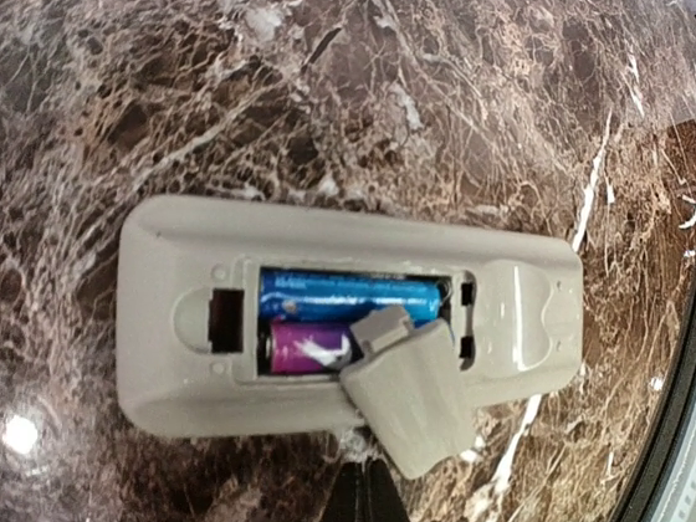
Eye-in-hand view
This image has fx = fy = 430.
Operator: What depth does the camera see the surface at (313, 0) at? (Unit: m) No need to be exact.
Robot: 0.11
Operator: Please compute the straight-line distance between the surface at (634, 261) and the surface at (313, 0). (Unit: m) No need to be exact.
Robot: 0.17
Operator: depth from camera for the surface at (643, 180)
(Unit: m) No need to be exact.
Robot: 0.18
Operator: distance camera the surface at (321, 183)
(Unit: m) No need to be exact.
Robot: 0.11
Operator: Which is nearer in depth, the surface at (292, 224) or the surface at (634, 261)?
Robot: surface at (292, 224)
